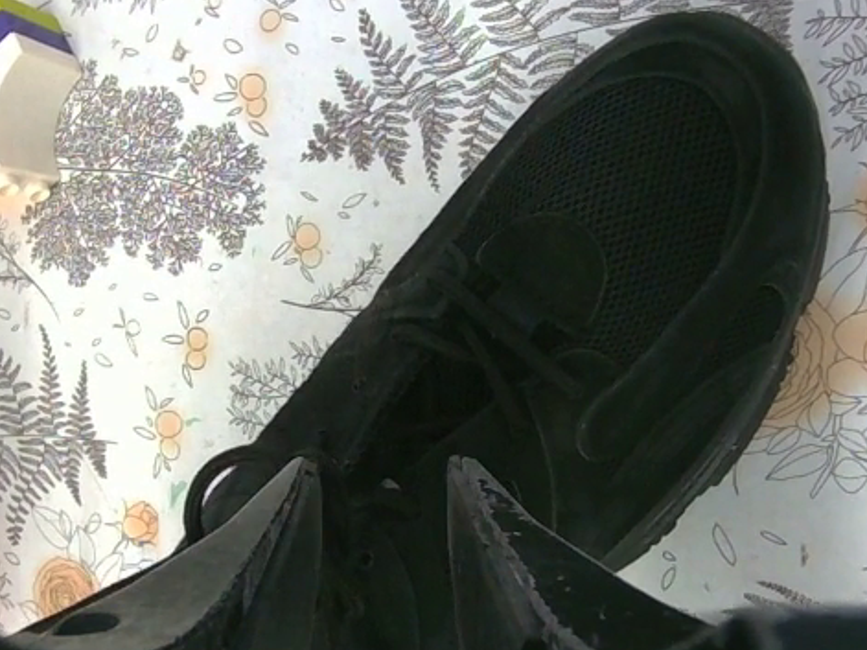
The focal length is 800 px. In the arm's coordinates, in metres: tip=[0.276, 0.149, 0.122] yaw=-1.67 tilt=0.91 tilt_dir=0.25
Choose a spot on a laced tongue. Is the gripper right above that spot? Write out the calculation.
Laced tongue: at (485, 359)
Going straight down, the gripper lands at: (447, 451)
Error right in the picture ≈ 0.008 m
Error up in the picture ≈ 0.021 m
Picture right, in the arm's axes = (cos(yaw), sin(yaw)) = (cos(-1.67), sin(-1.67)) = (-0.099, -0.995)
Picture up, in the arm's axes = (-sin(yaw), cos(yaw)) = (0.995, -0.099)
Move = error right · picture right + error up · picture up = 0.008 · (-0.099, -0.995) + 0.021 · (0.995, -0.099) = (0.020, -0.010) m
New position = tip + move = (0.276, 0.149) + (0.020, -0.010) = (0.296, 0.139) m
Distance to move = √(0.020² + (-0.010)²) = 0.022 m
Lined up (within 0.02 m)? 0.022 ≥ 0.02, so no
